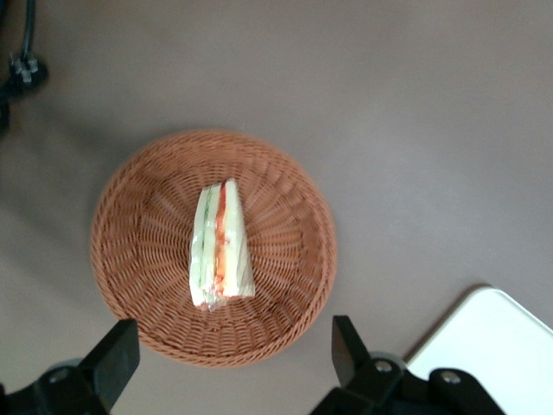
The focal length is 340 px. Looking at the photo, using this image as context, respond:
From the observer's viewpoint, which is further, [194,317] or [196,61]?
[194,317]

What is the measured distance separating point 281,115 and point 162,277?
0.266 meters

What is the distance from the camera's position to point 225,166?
424 mm

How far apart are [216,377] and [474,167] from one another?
460 mm

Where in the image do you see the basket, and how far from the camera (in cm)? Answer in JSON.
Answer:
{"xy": [285, 285], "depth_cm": 45.7}

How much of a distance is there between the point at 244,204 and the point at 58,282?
28.5cm

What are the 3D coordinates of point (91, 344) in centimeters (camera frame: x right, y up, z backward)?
(-27.1, -19.1, -48.0)

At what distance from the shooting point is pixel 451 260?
0.454m

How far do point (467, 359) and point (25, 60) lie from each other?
0.681 meters

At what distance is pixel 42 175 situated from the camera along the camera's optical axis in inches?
17.29

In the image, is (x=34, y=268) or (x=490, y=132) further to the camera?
(x=34, y=268)

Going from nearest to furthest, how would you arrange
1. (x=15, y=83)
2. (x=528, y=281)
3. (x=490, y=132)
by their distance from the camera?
(x=15, y=83)
(x=490, y=132)
(x=528, y=281)

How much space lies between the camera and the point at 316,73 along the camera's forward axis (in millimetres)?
416

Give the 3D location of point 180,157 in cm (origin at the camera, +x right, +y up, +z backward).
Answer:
(-11.8, 6.5, -40.2)

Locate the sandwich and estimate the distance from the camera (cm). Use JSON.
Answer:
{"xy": [219, 247], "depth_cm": 36.3}

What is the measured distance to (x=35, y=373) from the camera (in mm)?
488

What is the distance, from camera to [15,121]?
0.427 meters

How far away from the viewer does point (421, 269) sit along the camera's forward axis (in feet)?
1.499

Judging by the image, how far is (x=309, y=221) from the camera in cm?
42.1
